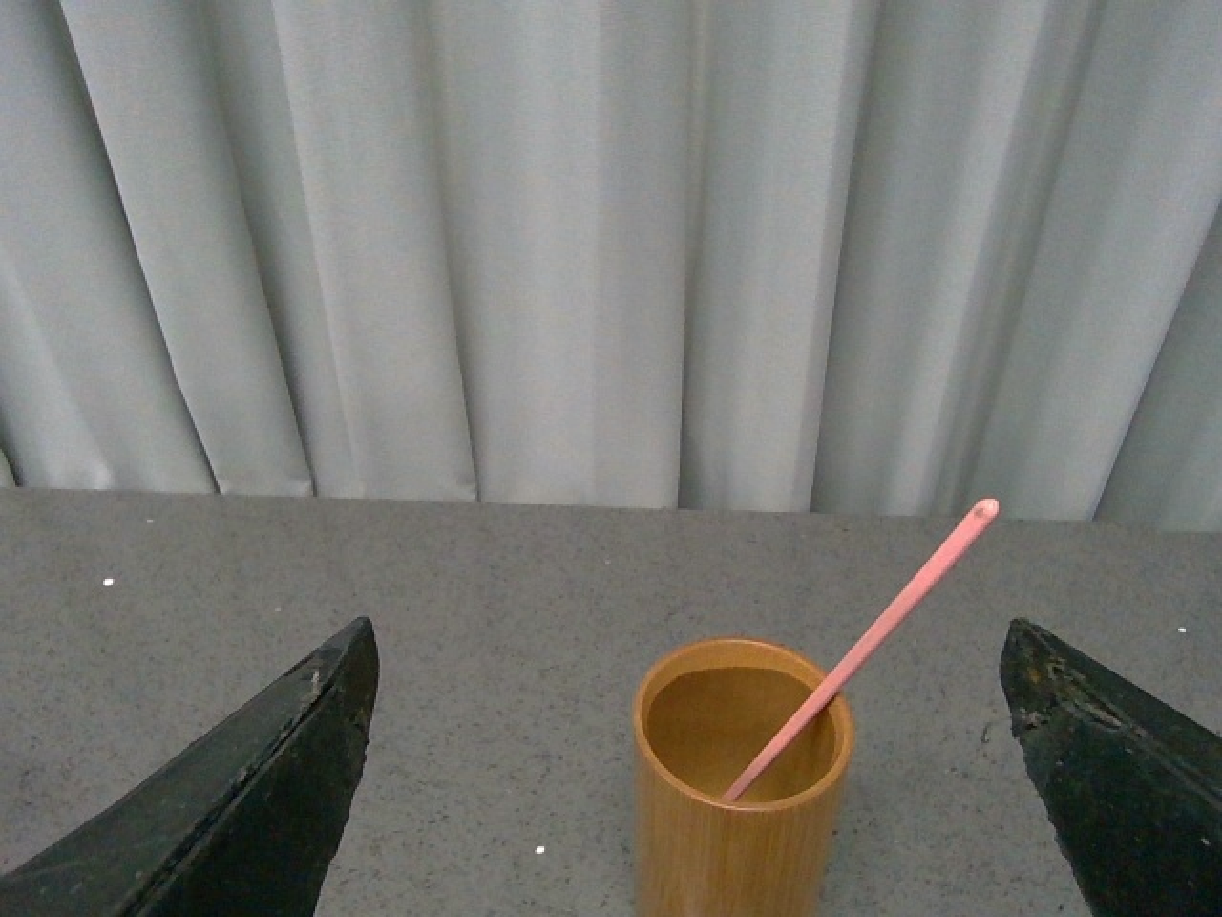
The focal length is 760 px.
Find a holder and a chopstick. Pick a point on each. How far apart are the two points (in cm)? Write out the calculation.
Holder: at (739, 824), depth: about 26.2 cm
Chopstick: at (871, 642), depth: about 27.5 cm
Gap in the image plane: about 7.8 cm
Depth gap = 27.5 - 26.2 = 1.3 cm
Distance = sqrt(gap in the image plane^2 + depth gap^2) = sqrt(7.8^2 + 1.3^2) = 7.9 cm
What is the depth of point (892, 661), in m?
0.49
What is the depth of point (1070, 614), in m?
0.53
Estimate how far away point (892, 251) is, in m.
0.56
